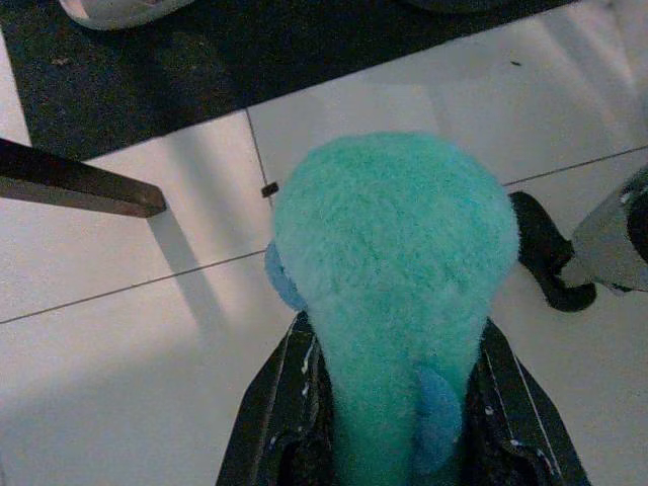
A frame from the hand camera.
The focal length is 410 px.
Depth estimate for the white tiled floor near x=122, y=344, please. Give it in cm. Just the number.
66.0
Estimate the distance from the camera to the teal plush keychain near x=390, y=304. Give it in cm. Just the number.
6.7
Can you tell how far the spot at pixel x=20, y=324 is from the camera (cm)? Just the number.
68.7
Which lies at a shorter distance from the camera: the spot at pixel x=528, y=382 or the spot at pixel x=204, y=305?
spot at pixel x=528, y=382
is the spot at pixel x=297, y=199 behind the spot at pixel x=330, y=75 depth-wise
nope
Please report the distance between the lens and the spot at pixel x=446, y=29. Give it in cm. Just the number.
62.5
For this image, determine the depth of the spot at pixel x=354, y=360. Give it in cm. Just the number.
6.8
